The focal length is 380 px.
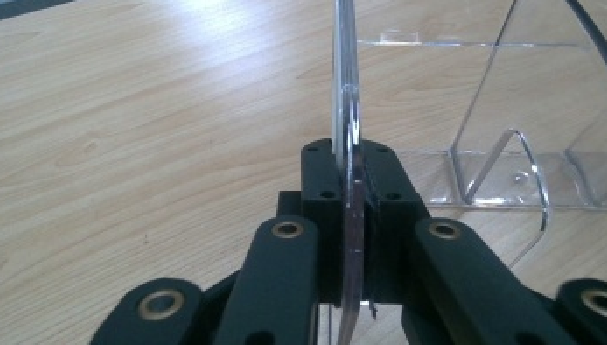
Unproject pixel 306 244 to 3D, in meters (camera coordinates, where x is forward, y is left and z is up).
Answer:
(0.074, -0.001, -0.014)

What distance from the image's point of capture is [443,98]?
0.278m

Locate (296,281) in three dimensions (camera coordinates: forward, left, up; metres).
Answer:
(0.064, 0.001, -0.018)

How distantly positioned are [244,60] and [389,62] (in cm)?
11.8

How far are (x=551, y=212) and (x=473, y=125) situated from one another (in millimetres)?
77

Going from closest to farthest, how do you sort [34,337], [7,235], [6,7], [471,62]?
[34,337]
[7,235]
[471,62]
[6,7]

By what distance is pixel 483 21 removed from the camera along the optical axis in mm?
333

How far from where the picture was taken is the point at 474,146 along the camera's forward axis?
249mm

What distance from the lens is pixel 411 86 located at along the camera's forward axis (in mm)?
287

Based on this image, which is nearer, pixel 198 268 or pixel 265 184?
pixel 198 268

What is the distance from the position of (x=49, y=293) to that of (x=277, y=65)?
214 millimetres

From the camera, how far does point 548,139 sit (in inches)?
9.91

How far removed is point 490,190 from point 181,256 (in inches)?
7.41

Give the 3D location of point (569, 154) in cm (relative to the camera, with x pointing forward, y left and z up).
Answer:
(24.6, -17.9, 1.2)

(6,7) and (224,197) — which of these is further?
(6,7)

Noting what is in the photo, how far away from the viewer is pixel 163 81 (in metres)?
0.302

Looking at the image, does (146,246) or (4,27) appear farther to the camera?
(4,27)

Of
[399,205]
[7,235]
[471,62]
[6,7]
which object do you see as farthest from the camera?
[6,7]

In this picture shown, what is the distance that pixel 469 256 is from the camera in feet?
0.222

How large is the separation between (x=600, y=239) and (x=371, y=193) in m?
0.195

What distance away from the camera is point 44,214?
0.234 meters

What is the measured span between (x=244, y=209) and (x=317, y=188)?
146 mm

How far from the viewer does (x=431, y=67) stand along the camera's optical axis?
0.298 meters
